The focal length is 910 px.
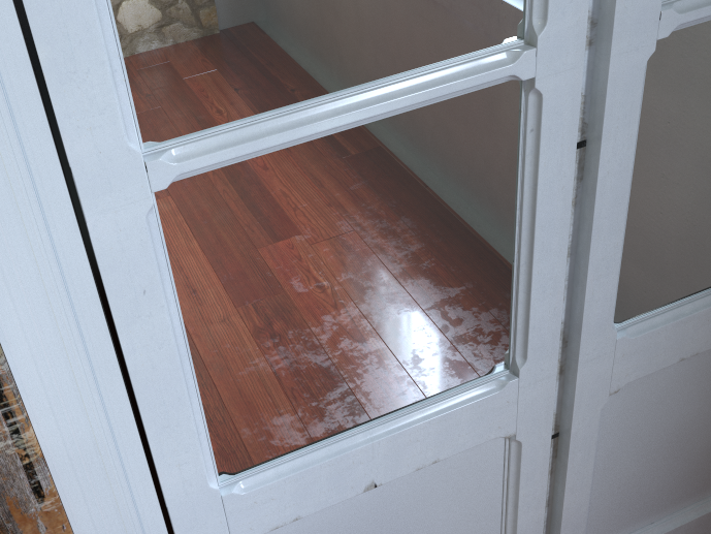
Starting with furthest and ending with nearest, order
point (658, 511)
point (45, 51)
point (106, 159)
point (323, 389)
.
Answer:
1. point (658, 511)
2. point (323, 389)
3. point (106, 159)
4. point (45, 51)

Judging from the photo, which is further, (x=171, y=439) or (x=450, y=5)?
(x=171, y=439)

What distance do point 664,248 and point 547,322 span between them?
185 mm

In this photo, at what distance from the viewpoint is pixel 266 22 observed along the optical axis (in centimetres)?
77

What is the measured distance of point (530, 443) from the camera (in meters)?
1.27

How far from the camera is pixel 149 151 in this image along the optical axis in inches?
31.1

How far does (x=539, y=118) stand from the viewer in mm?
959

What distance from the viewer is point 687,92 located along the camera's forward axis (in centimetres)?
105

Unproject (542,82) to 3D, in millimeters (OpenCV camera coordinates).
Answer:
(188, -187, 930)

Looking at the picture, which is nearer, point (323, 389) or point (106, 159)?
point (106, 159)

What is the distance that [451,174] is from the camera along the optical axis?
0.96 meters

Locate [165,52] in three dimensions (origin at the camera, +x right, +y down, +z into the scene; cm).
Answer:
(-16, -18, 75)

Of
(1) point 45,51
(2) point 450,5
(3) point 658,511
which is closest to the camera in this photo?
(1) point 45,51

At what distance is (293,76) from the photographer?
32.1 inches

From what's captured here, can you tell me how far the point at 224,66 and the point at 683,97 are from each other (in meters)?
0.56

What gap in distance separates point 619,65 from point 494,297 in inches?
11.9

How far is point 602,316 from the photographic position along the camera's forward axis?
1187 mm

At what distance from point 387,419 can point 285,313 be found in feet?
0.80

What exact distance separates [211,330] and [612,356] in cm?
58

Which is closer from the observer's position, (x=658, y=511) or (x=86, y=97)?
(x=86, y=97)

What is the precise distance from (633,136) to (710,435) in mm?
678

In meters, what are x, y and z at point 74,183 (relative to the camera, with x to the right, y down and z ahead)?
(-0.24, -0.07, 0.76)

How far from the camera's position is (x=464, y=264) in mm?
1047
